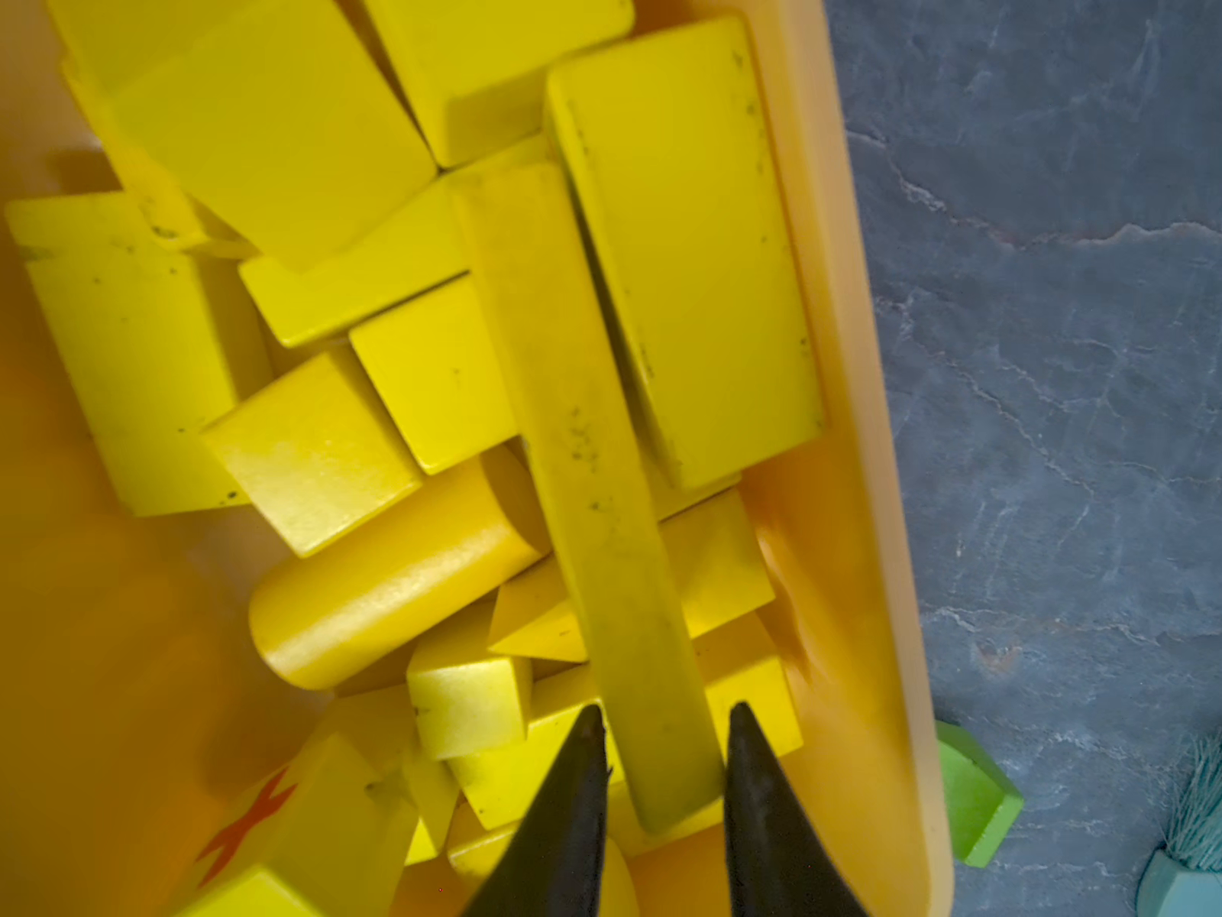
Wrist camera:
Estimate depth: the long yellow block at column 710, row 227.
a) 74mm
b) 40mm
a
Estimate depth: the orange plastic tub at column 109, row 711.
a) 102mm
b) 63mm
a
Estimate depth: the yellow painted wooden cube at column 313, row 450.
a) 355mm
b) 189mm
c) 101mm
c
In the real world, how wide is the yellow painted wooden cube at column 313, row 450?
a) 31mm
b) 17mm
a
